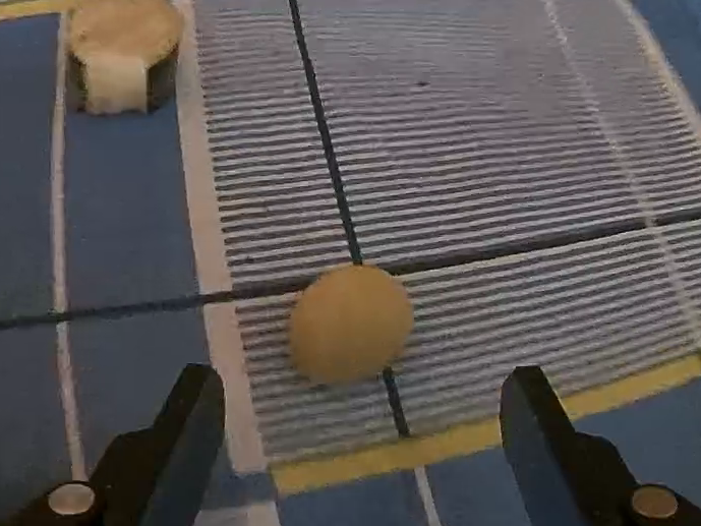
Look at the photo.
Prompt: Judging by the image, how wide do you think the tan ball at <351, 318> is?
Response: Roughly 2.8 cm

Prompt: From this vantage point, how far off is the tan ball at <351, 318>?
Response: Roughly 13.3 cm

